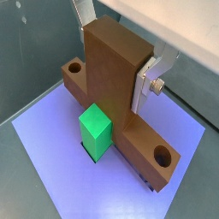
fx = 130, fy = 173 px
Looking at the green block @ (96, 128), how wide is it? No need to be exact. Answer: The width of the green block @ (96, 128) is 58 millimetres.
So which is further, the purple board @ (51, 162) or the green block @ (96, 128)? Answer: From the camera's viewpoint, the farther of the purple board @ (51, 162) and the green block @ (96, 128) is the purple board.
